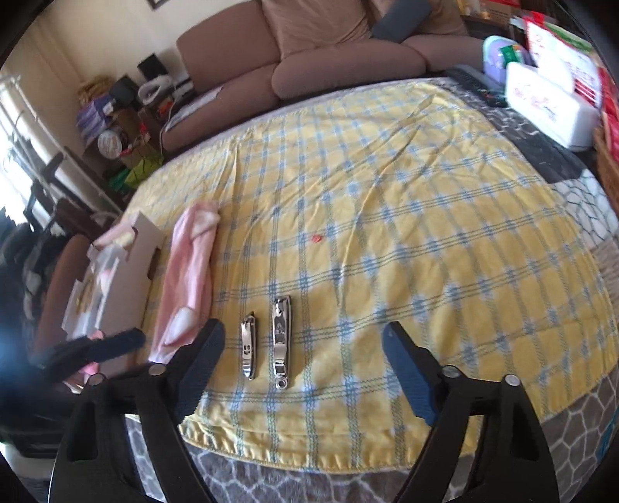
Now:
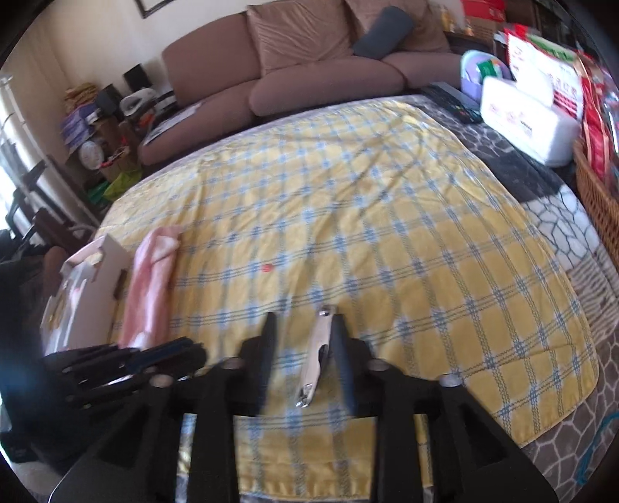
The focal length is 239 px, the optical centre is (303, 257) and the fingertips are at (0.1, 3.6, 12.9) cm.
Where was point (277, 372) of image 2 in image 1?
[333, 341]
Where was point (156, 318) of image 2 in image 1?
[200, 293]
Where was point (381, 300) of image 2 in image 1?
[431, 267]
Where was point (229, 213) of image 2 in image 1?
[270, 188]
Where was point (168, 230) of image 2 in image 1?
[206, 206]
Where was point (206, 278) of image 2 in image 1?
[252, 251]
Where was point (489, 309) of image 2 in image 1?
[526, 279]
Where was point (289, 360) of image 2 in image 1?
[345, 328]
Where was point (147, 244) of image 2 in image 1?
[185, 220]
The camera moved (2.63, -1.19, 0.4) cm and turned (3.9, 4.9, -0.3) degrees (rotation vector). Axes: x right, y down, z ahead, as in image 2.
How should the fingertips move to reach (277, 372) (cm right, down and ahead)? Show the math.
In image 1: (333, 341)
Lens distortion: too large to triangulate
Estimated depth ≈ 15.6 cm
Right of the camera ≈ -1.9 cm
Down from the camera ≈ 8.3 cm
Offset = (right, down, depth) - fingertips = (-1.9, 8.3, 15.6) - (0.1, 3.6, 12.9) = (-2.0, 4.7, 2.7) cm
Between the fingers? no
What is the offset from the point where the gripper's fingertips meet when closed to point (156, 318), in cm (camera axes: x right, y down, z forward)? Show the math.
In image 1: (200, 293)
Lens distortion: too large to triangulate
Estimated depth ≈ 18.7 cm
Right of the camera ≈ -13.8 cm
Down from the camera ≈ 5.8 cm
Offset = (right, down, depth) - fingertips = (-13.8, 5.8, 18.7) - (0.1, 3.6, 12.9) = (-13.9, 2.2, 5.8) cm
Between the fingers? no
